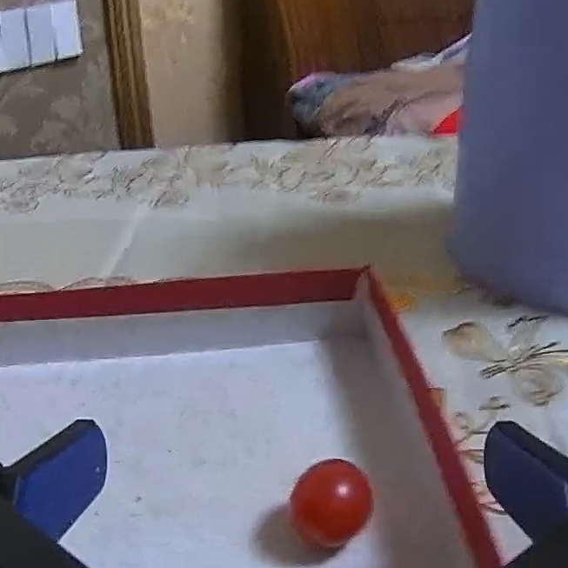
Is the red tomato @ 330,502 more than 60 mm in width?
no

